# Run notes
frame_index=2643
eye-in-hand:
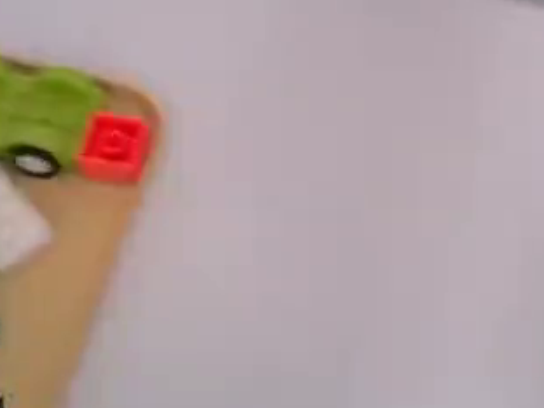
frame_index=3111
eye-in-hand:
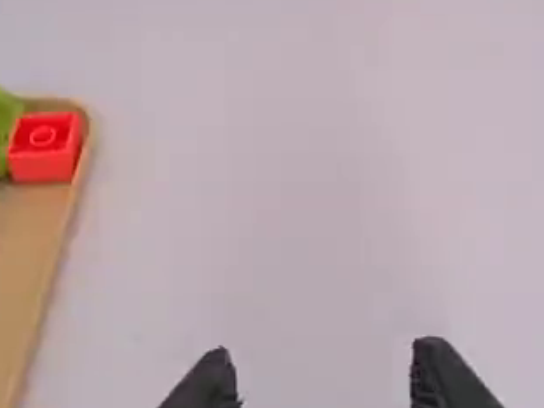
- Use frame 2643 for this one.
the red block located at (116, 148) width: 36 millimeters
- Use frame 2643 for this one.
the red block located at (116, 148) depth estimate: 373 millimeters
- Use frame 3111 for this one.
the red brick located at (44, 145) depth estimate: 354 millimeters
